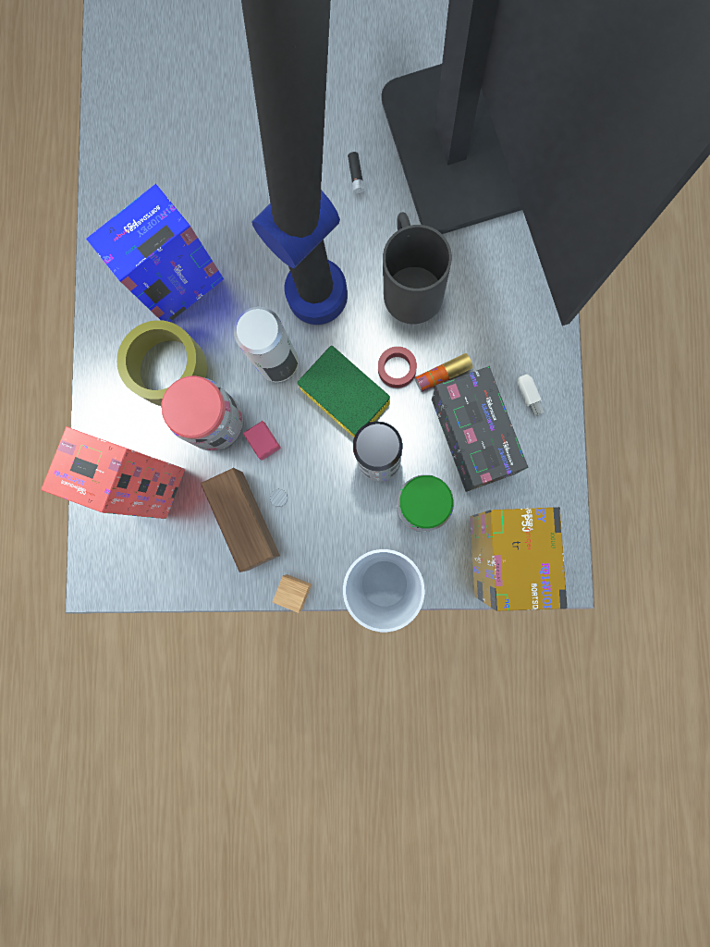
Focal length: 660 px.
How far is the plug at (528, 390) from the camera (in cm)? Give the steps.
True span ≈ 5.2 cm
Opposite edges: (522, 375), (539, 415)
Apparent span = √((539 − 522)² + (415 − 375)²) = 43 px
Distance from the camera = focal length × true span ÷ apparent span = 660 × 5.2 ÷ 43 = 79.8 cm
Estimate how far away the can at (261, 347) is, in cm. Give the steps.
True span ≈ 5.0 cm
Opposite edges: (246, 355), (286, 334)
Apparent span = √((286 − 246)² + (355 − 334)²) = 45 px
Distance from the camera = focal length × true span ÷ apparent span = 660 × 5.0 ÷ 45 = 73.3 cm
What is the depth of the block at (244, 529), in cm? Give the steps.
True span ≈ 11.5 cm
Opposite edges: (220, 474), (259, 564)
Apparent span = √((259 − 220)² + (564 − 474)²) = 98 px
Distance from the camera = focal length × true span ÷ apparent span = 660 × 11.5 ÷ 98 = 77.4 cm
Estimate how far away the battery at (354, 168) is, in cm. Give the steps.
True span ≈ 5.5 cm
Opposite edges: (352, 152), (359, 193)
Apparent span = √((359 − 352)² + (193 − 152)²) = 42 px
Distance from the camera = focal length × true span ÷ apparent span = 660 × 5.5 ÷ 42 = 86.4 cm
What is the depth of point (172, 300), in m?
0.81
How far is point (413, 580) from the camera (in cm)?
74.1
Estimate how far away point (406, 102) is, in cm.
85.7
